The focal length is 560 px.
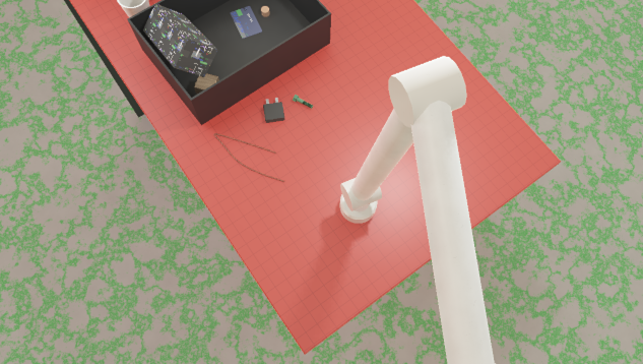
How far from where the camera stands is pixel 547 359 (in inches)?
78.49

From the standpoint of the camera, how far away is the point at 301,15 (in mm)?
1421

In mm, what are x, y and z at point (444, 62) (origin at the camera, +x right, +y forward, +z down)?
(136, 605, -132)

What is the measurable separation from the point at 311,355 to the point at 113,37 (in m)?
1.234

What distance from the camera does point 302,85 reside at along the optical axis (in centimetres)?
135.2

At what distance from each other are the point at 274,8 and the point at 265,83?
0.731ft

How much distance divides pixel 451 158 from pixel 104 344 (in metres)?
1.777

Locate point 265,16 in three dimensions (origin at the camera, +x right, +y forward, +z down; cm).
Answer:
(-14.2, 141.8, -42.0)

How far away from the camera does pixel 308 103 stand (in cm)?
132.3

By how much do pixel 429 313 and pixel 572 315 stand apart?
54.0 cm

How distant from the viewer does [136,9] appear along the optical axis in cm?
133.0

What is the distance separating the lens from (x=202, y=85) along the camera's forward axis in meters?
1.296

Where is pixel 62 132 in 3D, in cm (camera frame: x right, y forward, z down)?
(-103.1, 229.1, -19.8)

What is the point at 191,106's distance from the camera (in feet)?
4.106

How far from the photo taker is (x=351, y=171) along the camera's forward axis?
1275mm

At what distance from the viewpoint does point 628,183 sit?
2.236 meters

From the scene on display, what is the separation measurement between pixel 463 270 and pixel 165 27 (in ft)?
3.061
